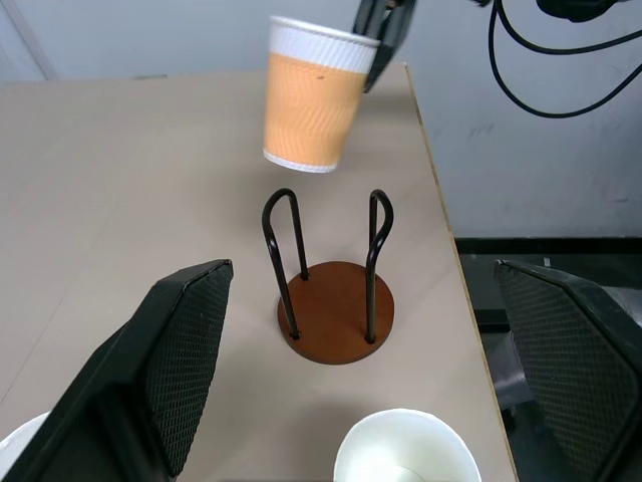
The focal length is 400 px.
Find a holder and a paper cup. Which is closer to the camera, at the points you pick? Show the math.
Holder: at (344, 303), depth ~ 35.7 cm
Paper cup: at (319, 64), depth ~ 24.9 cm
Compare the depths: 24.9 < 35.7
Closer to the camera: paper cup
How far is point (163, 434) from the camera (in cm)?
6.5
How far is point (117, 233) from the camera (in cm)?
43.8
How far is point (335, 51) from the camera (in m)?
0.244
